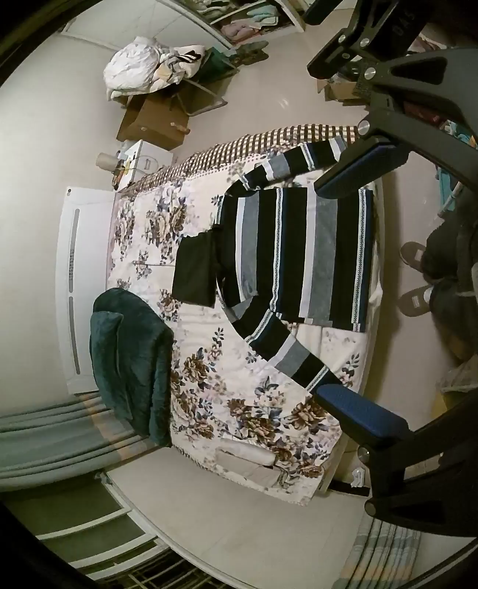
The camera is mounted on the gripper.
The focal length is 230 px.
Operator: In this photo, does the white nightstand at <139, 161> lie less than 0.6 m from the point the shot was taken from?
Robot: Nope
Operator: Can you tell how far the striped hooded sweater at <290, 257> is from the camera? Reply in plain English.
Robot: That's 0.733 m.
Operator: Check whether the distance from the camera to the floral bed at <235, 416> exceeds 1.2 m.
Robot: Nope
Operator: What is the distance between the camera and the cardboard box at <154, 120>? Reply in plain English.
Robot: Estimated at 1.448 m.
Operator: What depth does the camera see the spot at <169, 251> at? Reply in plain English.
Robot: Around 1.105 m.
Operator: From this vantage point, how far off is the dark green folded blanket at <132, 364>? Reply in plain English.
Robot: About 1.067 m from the camera.
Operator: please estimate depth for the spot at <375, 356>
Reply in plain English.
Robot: I'd estimate 0.968 m.
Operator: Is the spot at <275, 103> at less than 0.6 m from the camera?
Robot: Nope
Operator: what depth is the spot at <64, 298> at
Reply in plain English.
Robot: 1.388 m, roughly.
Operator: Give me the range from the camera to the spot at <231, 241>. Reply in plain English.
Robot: Roughly 0.850 m from the viewpoint.
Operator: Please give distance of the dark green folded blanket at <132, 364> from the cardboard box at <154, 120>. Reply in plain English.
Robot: About 1.989 m apart.
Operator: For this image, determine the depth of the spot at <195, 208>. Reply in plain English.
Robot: Roughly 0.990 m from the viewpoint.
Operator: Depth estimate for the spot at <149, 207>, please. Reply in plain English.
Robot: I'd say 1.223 m.
